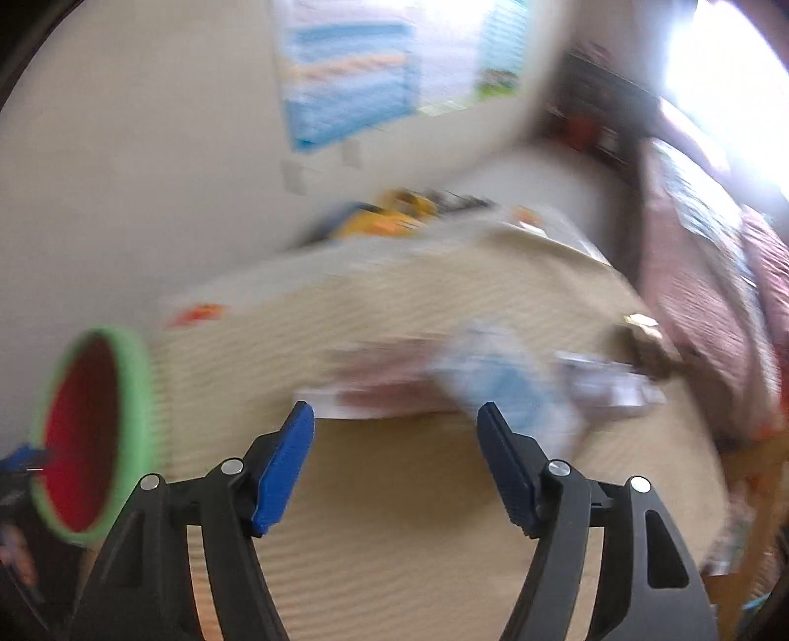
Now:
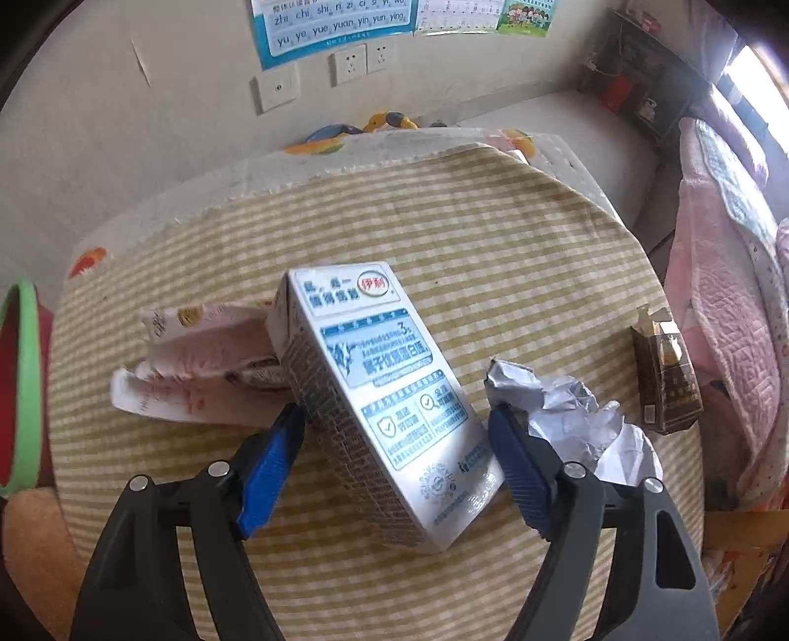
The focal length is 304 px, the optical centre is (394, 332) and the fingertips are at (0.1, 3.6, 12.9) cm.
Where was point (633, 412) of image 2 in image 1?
[632, 371]
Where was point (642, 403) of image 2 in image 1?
[637, 365]
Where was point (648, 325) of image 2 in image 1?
[633, 321]
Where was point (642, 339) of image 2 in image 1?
[630, 329]
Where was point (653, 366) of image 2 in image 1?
[639, 341]
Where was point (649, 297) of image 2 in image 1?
[629, 304]
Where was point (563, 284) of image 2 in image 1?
[571, 306]
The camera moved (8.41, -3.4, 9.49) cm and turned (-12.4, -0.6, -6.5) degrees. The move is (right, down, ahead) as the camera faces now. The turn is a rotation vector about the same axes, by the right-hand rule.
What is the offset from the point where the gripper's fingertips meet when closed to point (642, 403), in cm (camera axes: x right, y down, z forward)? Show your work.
Match in image 1: (637, 365)
Lens distortion: too large to triangulate
Depth ≈ 14.8 cm
Right of the camera ≈ 16.5 cm
Down from the camera ≈ 4.8 cm
From the fingertips = (right, down, depth) - fingertips = (16.5, 4.8, 14.8) - (0.1, 3.6, 12.9) = (16.4, 1.2, 1.9) cm
Would closing now pinch that exact spot? no
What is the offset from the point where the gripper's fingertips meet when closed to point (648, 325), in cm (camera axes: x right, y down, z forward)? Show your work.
Match in image 1: (633, 321)
Lens distortion: too large to triangulate
Depth ≈ 14.6 cm
Right of the camera ≈ 16.5 cm
Down from the camera ≈ -0.4 cm
From the fingertips = (right, down, depth) - fingertips = (16.5, -0.4, 14.6) - (0.1, 3.6, 12.9) = (16.4, -4.0, 1.7) cm
Would closing now pinch that exact spot? no
